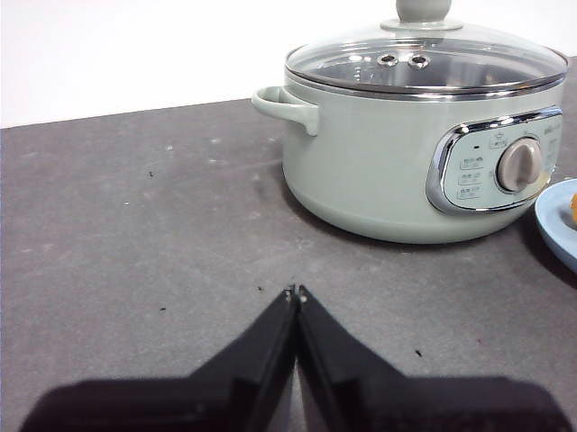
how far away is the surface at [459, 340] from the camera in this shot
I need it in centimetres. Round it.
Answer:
Approximately 27 cm.
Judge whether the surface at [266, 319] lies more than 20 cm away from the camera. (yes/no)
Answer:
no
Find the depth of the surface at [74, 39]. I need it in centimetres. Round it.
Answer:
It's roughly 65 cm from the lens.
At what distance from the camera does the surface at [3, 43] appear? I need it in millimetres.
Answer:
The surface at [3, 43] sits about 620 mm away.
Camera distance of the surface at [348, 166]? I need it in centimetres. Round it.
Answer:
Maybe 32 cm.
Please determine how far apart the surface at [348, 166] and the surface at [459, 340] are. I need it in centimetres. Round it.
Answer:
They're about 15 cm apart.
